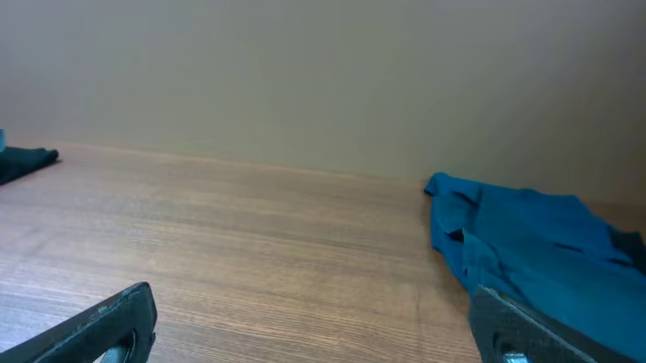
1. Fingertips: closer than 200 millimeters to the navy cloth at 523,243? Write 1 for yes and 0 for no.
0
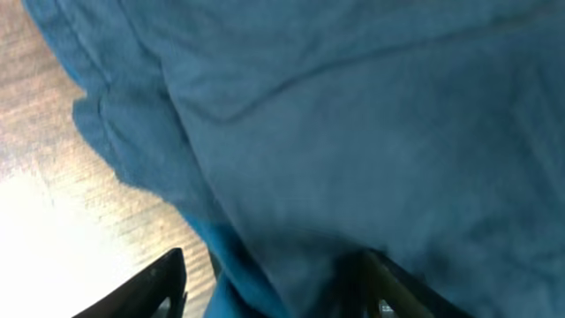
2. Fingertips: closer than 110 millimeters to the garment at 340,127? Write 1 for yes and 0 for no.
1
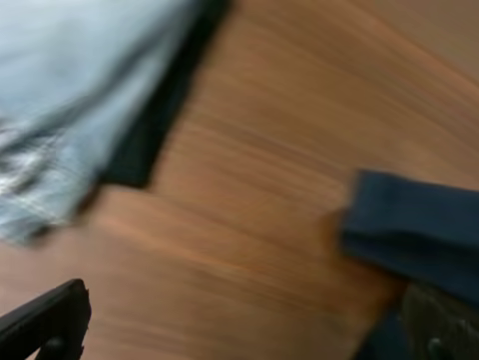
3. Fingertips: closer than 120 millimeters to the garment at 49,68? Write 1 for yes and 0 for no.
0
